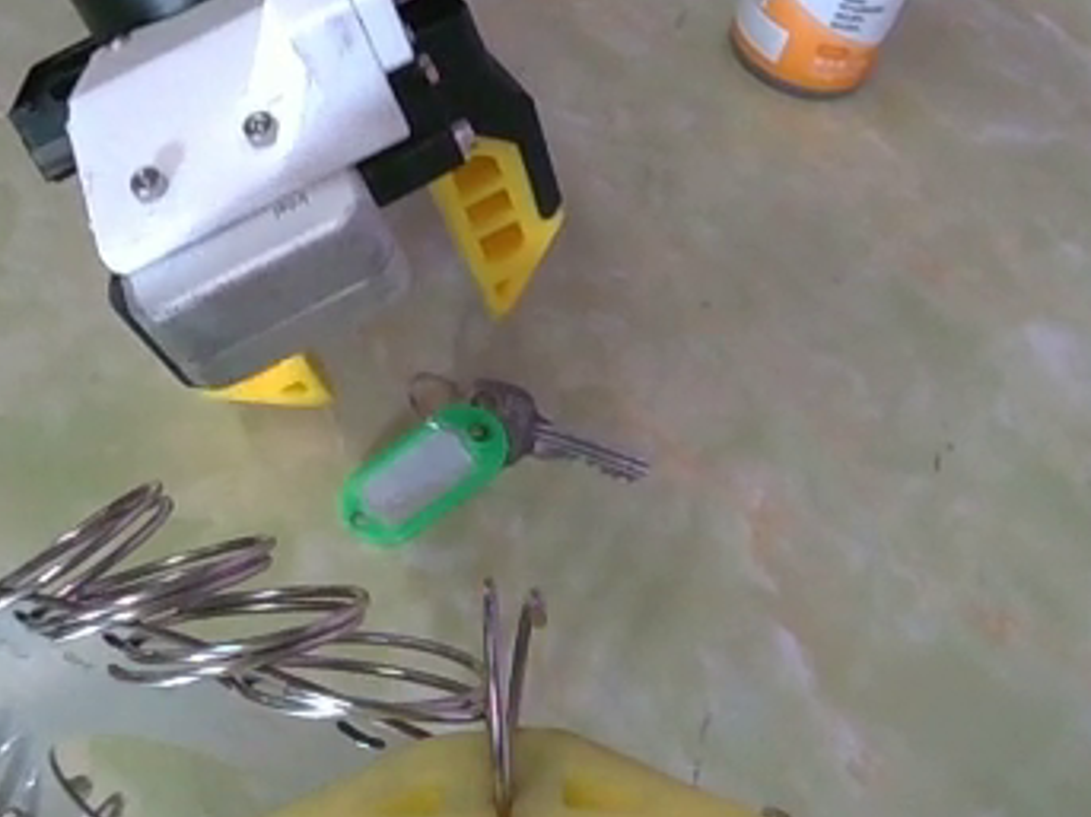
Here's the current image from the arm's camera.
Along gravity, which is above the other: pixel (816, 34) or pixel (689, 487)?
pixel (816, 34)
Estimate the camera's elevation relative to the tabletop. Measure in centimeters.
~27.2 centimetres
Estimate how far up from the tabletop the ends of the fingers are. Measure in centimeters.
~17.8 centimetres
